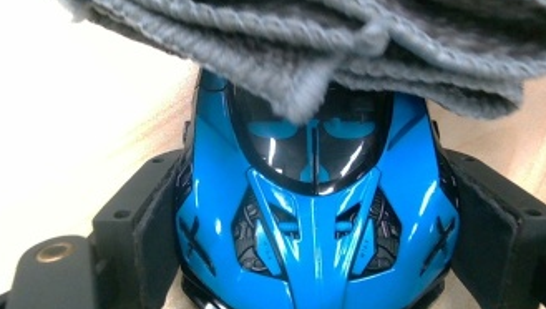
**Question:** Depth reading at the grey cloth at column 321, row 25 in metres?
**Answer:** approximately 0.057 meters

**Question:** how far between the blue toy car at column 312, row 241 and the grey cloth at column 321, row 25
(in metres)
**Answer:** approximately 0.041 meters

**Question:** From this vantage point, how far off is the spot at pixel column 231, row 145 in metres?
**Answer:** approximately 0.080 meters

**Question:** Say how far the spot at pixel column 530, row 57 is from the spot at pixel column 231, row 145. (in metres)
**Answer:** approximately 0.061 meters

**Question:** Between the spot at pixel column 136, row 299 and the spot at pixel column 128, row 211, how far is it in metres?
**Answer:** approximately 0.016 meters

